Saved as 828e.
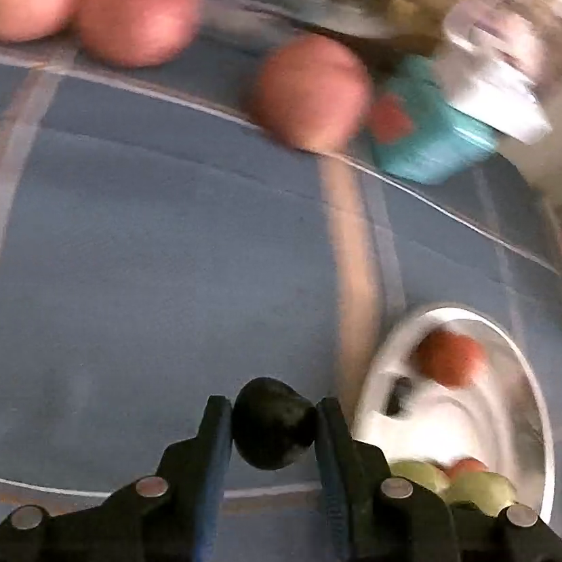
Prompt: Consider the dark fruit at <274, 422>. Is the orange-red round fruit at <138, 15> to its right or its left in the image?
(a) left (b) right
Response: (a)

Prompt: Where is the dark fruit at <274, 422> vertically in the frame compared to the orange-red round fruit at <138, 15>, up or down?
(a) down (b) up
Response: (a)

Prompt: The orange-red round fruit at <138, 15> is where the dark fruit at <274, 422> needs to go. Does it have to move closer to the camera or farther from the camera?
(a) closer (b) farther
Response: (b)

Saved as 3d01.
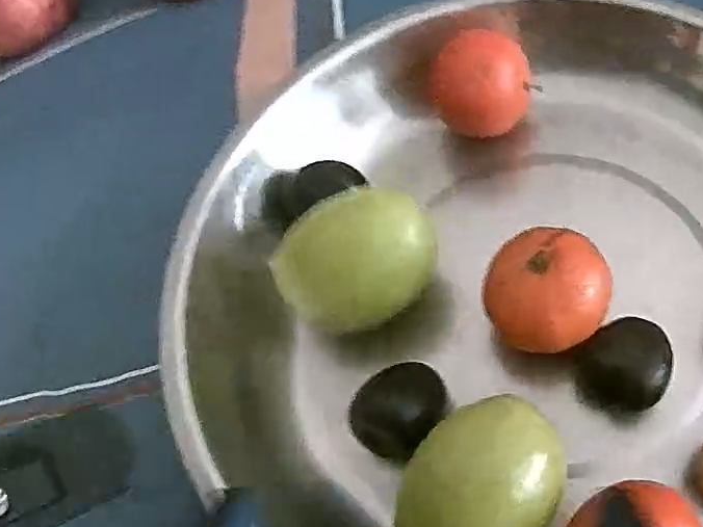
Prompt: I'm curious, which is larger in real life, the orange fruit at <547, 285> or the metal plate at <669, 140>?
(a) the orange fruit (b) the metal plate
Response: (b)

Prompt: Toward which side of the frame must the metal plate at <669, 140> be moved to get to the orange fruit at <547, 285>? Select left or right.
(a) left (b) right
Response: (a)

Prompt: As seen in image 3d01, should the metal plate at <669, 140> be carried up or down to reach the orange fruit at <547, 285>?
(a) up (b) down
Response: (b)

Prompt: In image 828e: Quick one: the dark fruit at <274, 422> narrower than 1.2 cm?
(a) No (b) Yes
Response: (a)

